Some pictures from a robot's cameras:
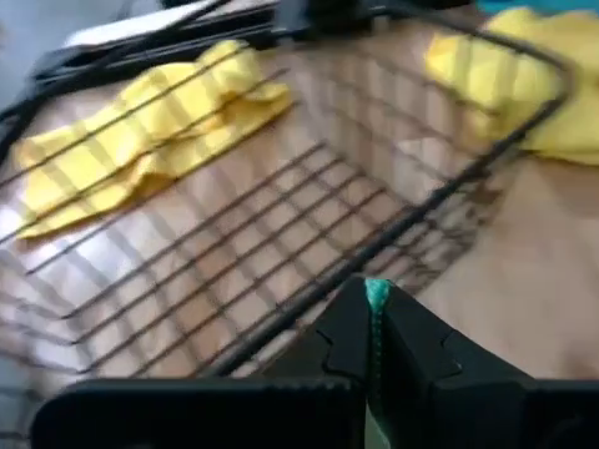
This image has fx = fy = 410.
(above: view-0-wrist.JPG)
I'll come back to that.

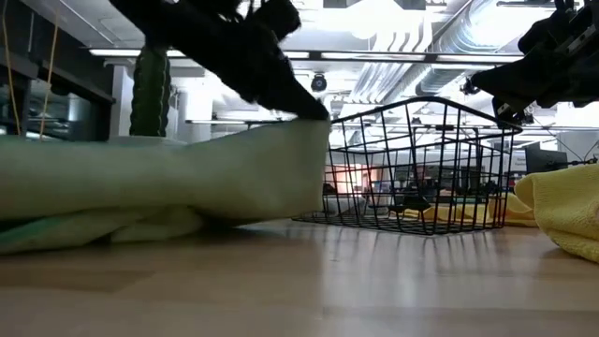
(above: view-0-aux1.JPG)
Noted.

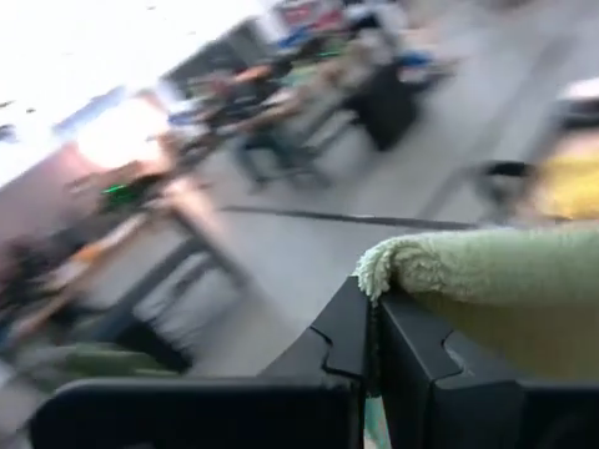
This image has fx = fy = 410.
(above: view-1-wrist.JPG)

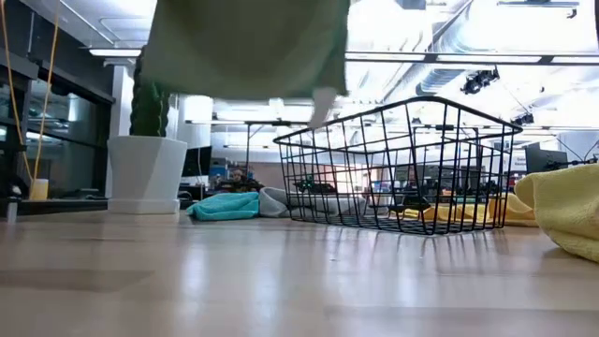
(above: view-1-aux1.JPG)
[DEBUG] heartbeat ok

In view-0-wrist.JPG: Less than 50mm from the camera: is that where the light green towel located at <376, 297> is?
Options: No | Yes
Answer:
No
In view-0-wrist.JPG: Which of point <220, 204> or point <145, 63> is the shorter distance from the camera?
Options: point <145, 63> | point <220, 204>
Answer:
point <220, 204>
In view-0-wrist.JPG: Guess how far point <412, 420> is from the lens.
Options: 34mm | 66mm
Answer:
66mm
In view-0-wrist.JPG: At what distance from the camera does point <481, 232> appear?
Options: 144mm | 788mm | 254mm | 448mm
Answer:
254mm
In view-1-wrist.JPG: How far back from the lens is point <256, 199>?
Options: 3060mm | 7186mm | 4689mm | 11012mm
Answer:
4689mm
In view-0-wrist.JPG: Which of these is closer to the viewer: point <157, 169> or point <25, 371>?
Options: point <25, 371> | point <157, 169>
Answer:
point <25, 371>
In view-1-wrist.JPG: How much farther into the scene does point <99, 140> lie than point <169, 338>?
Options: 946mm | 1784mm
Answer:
946mm
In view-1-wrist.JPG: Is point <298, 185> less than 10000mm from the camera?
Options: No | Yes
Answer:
Yes
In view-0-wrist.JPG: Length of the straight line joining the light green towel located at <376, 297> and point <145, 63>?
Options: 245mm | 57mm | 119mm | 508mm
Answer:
508mm
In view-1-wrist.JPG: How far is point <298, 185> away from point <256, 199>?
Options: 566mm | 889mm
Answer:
566mm
